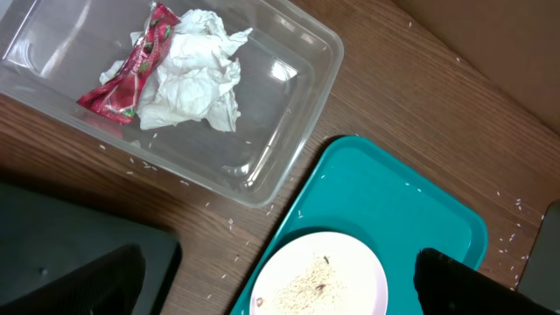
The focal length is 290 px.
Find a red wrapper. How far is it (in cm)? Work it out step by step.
Pixel: (111, 101)
Edges: (100, 115), (179, 18)
Apparent size = sqrt((179 - 100)**2 + (115 - 18)**2) = 125 px
Actual size ~ 13.0 cm
Depth = focal length * actual size / apparent size = 290 * 13.0 / 125 = 30.2 cm
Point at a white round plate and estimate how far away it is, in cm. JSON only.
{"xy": [353, 259], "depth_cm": 38.4}
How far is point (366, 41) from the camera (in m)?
0.394
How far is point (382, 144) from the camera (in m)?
0.404
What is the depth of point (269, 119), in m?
0.362
